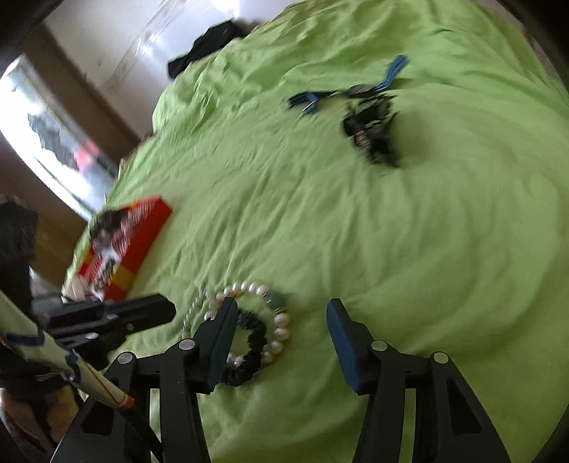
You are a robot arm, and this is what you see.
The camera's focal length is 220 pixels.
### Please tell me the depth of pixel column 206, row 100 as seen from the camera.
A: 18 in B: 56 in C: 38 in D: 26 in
A

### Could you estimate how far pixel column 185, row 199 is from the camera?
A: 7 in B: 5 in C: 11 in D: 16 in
C

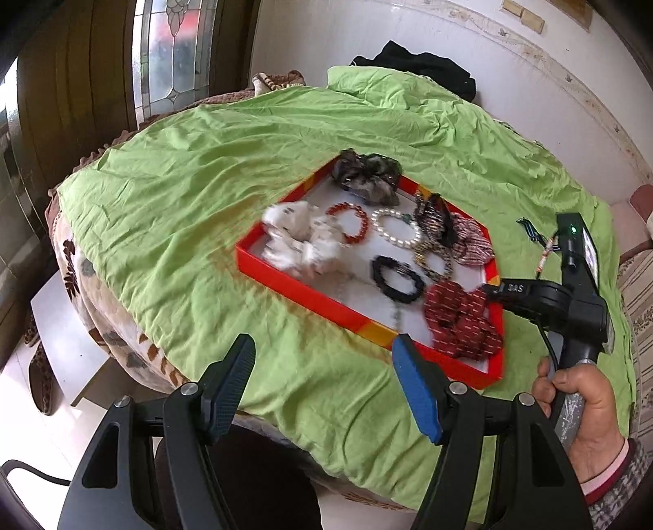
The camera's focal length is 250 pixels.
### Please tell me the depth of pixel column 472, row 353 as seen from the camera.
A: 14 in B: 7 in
B

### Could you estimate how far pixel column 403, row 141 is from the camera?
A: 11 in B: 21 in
B

